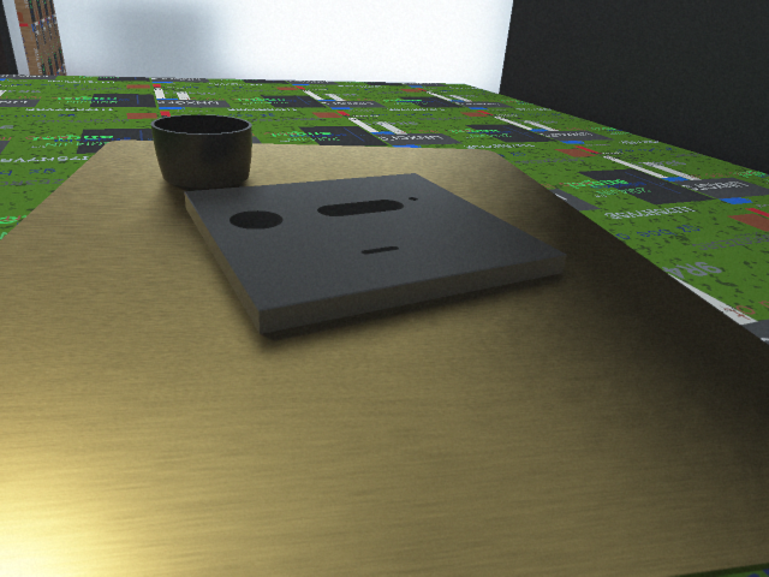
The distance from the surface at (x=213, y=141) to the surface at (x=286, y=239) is 11.9 centimeters.
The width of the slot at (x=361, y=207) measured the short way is 1.9 centimeters.
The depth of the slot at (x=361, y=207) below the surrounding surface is 0.7 centimeters.
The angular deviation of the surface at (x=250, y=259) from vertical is 90°.
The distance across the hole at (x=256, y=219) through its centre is 2.7 centimeters.
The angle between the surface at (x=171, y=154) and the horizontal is 86°.
